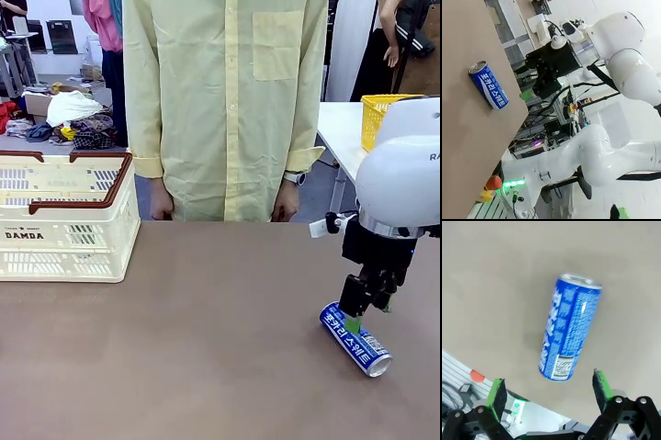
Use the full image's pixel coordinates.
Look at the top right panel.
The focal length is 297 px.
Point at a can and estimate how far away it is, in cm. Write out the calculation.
Position in the image: (489, 84)
Opposite edges: (479, 92), (497, 80)
Size in the image = sqrt((497 - 479)^2 + (92 - 80)^2) = 22 px
Actual size ≈ 5.6 cm
Distance from the camera = focal length * actual size / size in the image = 297 * 5.6 / 22 = 75.6 cm
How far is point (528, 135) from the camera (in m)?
3.103
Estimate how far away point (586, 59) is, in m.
0.685
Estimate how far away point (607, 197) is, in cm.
436.6
